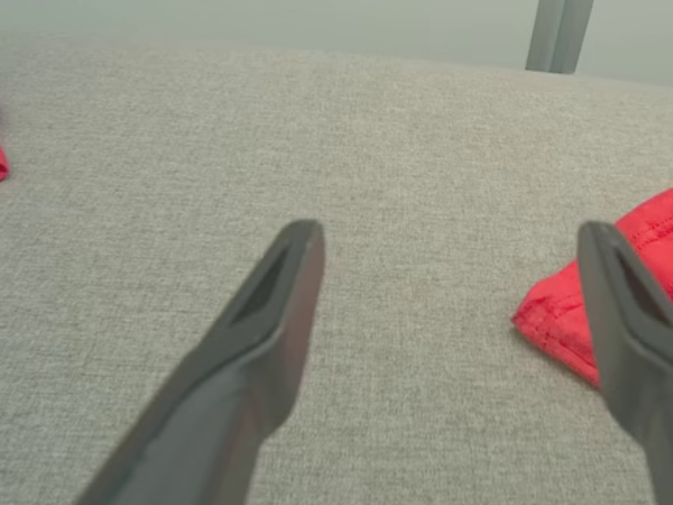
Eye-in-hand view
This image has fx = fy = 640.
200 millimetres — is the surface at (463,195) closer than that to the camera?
No
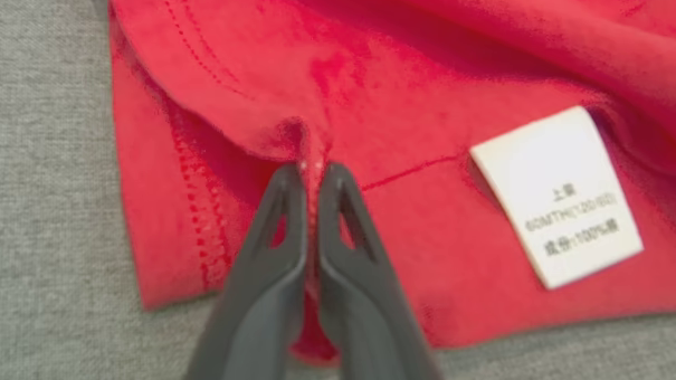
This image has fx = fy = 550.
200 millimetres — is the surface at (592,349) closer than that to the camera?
Yes
